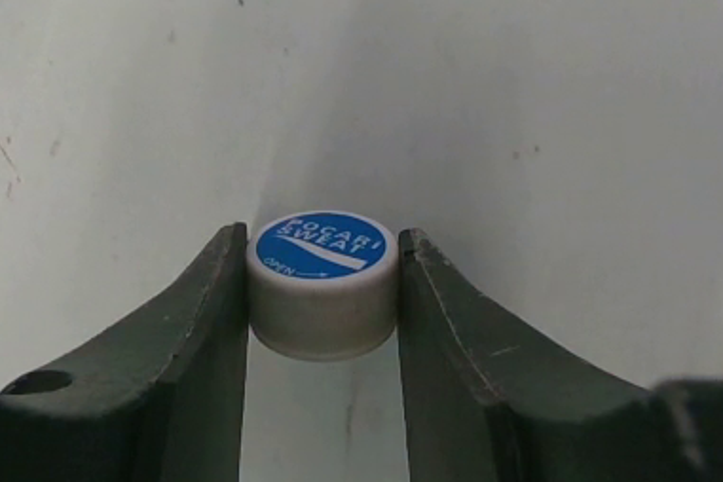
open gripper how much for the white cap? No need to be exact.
1 in

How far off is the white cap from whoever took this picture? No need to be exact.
5 in

